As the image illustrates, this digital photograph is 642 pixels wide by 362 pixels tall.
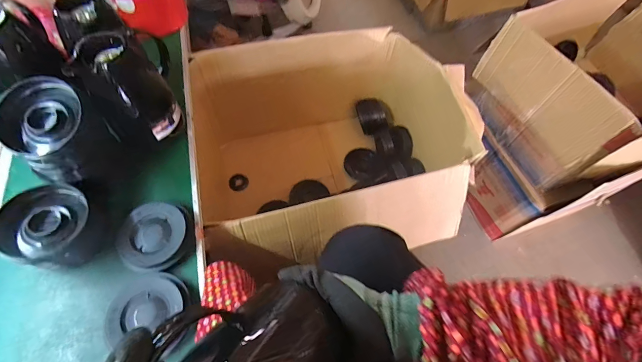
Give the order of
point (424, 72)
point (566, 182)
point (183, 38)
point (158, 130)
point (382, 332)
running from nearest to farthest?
point (382, 332)
point (158, 130)
point (183, 38)
point (424, 72)
point (566, 182)

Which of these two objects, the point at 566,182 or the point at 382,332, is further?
the point at 566,182

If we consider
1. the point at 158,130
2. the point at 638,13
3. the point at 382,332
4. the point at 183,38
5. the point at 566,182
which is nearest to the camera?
the point at 382,332

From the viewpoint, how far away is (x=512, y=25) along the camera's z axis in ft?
3.06

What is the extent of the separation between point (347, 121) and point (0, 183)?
900mm

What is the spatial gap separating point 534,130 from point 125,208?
111.9 cm

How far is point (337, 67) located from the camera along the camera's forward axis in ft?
3.36

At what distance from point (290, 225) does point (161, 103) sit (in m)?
0.34

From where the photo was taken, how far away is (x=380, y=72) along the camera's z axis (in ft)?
3.29

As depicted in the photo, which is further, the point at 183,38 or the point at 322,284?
the point at 183,38

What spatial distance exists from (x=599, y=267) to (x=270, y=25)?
1.97 metres

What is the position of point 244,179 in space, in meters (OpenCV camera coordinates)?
(-0.252, -0.006, 1.068)

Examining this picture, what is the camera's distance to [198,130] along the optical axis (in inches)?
37.52

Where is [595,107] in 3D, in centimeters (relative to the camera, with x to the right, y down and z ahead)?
(68.8, -18.5, 80.9)

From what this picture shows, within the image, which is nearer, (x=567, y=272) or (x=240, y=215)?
(x=240, y=215)

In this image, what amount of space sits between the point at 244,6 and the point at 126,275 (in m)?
1.21

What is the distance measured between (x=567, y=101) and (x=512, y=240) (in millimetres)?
726

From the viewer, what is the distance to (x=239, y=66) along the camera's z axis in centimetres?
94.3

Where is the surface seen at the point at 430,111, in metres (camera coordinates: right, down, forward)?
(0.306, -0.195, 0.907)

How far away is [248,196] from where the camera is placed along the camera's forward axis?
1.07m

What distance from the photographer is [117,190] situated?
22.78 inches

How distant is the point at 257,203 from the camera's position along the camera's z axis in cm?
107.8

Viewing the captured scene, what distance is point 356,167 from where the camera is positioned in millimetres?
1082
